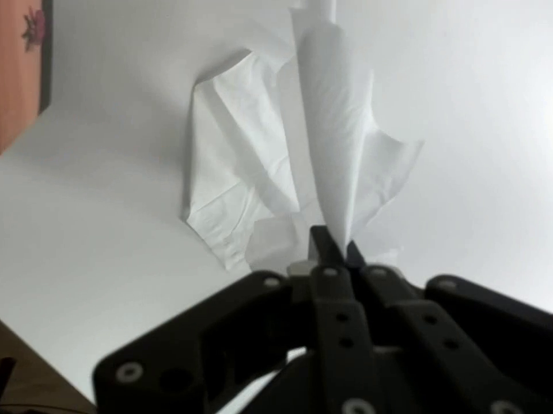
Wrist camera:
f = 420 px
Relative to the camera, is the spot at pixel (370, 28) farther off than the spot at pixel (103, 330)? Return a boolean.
false

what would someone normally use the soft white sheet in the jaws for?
it's normally used for wiping your nose, hands or small spills.

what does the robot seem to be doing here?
pulling out a tissue

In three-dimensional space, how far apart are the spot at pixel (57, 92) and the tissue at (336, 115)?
roughly 30.4cm

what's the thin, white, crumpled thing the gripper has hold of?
a tissue

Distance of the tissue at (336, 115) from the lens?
roughly 14.9cm

